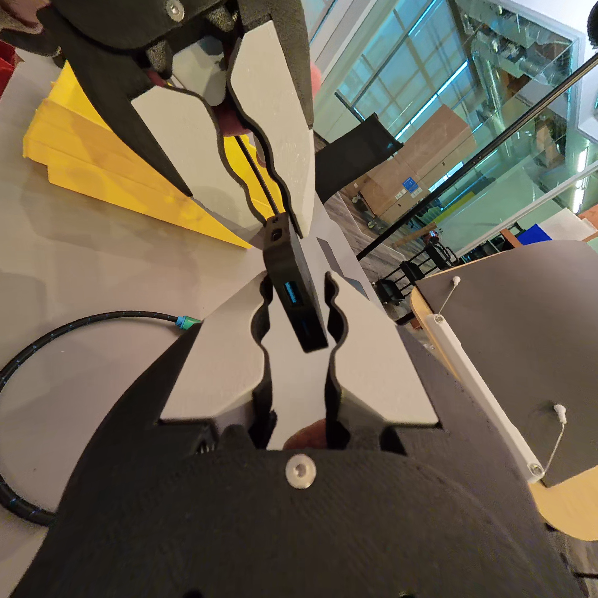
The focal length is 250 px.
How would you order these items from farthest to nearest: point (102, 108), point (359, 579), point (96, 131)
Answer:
point (96, 131), point (102, 108), point (359, 579)

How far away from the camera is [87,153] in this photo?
26.8cm

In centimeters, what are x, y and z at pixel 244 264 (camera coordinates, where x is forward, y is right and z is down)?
(43.5, -9.4, -6.0)

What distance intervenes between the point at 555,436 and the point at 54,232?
0.61 metres

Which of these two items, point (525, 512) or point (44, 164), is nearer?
point (525, 512)

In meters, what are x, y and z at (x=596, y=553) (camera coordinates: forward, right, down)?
(2.516, 2.988, 2.557)

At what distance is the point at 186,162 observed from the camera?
0.12 m

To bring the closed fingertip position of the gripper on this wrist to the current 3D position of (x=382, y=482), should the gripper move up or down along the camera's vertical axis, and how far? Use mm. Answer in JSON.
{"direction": "down", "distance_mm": 50}

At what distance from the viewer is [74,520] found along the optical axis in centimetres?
4.6

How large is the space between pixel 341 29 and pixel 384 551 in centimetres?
576.6

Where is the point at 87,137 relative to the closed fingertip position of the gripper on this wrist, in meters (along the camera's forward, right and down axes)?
(0.102, -0.215, -0.149)

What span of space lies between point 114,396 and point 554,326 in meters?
0.55

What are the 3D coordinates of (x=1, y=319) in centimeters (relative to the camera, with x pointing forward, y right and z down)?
(20.1, -23.8, 1.6)

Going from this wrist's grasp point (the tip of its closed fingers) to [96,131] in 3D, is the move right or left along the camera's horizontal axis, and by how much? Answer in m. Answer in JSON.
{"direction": "left", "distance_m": 0.204}

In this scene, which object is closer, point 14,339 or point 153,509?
point 153,509

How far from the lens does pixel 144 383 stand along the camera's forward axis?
0.233 ft

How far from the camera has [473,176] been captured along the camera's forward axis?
4.60 meters

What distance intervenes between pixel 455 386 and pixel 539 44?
5.21m

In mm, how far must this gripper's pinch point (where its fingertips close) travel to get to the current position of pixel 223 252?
298

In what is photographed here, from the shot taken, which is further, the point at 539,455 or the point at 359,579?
the point at 539,455

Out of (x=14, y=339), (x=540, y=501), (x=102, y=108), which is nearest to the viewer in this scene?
(x=102, y=108)

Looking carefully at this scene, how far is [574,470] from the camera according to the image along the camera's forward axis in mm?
286

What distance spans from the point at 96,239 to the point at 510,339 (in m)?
0.55

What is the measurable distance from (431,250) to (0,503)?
8.395ft

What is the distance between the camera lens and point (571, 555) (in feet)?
7.08

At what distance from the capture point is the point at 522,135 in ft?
12.93

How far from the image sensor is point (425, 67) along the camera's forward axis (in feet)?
15.25
